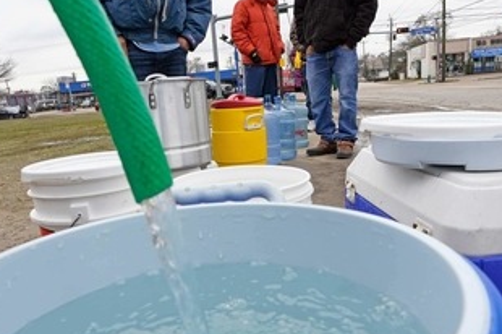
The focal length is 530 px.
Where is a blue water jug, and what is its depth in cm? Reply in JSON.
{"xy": [285, 130], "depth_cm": 332.3}
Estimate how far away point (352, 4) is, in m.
3.118
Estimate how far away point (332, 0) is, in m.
3.095
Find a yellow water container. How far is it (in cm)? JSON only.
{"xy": [237, 130], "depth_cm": 247.1}
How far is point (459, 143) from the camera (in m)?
1.081
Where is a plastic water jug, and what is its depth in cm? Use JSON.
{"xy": [272, 132], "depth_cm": 316.2}
